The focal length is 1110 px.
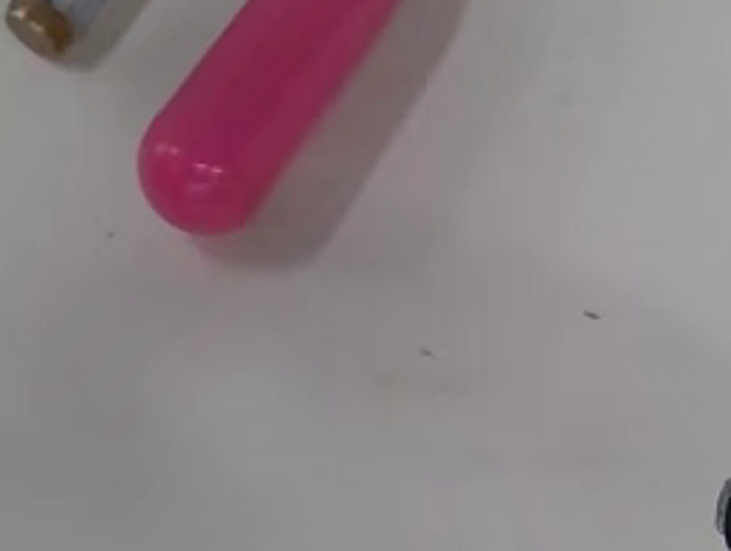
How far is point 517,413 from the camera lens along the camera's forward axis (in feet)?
0.576

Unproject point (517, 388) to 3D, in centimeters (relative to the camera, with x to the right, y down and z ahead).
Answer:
(2.4, 1.8, 17.8)

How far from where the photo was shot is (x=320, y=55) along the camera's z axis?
198 mm

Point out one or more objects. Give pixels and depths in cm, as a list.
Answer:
- pink-handled screwdriver [306, 38]: 19.8 cm

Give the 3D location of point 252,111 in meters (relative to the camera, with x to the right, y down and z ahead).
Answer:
(-0.019, -0.027, 0.189)

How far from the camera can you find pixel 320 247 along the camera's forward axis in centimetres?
19.3

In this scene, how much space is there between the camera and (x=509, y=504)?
0.166 metres

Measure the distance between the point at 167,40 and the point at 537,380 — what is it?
97 mm

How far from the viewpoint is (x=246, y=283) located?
189 millimetres

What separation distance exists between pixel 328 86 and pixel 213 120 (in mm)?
23

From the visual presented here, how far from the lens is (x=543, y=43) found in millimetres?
215

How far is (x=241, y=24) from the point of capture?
0.200 meters

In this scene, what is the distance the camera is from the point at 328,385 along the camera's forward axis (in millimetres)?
179

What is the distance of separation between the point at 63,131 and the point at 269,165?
4.3 cm

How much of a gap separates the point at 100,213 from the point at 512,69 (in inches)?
3.13
